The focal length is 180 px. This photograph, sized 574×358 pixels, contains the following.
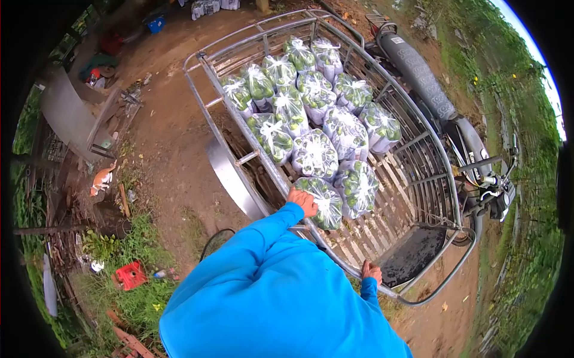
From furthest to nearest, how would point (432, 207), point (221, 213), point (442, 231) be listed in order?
point (221, 213)
point (432, 207)
point (442, 231)

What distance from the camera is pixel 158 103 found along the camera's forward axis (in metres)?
1.41

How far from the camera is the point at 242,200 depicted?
0.83 meters

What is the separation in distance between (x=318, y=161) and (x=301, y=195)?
31.9cm

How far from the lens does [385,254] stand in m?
1.03

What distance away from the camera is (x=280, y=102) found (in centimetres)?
85.7

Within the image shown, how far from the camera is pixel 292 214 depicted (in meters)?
0.55

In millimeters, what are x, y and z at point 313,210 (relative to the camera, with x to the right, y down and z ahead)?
(77, 81, 631)

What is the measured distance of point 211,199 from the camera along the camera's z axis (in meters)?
1.37

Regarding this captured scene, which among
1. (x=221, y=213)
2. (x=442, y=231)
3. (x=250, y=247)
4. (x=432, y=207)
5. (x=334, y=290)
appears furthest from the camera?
(x=221, y=213)

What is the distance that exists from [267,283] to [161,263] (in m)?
1.73

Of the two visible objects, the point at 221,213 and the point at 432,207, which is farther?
the point at 221,213

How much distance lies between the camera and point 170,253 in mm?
1332

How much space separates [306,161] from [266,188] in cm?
36.3

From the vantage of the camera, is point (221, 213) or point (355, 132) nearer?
point (355, 132)

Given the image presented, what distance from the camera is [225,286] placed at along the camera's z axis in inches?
7.34

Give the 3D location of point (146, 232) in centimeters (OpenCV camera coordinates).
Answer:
(-135.5, 43.1, 128.5)

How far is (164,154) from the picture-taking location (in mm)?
1380

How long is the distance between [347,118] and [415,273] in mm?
903

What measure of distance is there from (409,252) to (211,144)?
122.8cm

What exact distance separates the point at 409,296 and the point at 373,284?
147.8 cm

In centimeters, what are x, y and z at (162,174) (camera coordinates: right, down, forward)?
(-117.5, -11.8, 138.2)
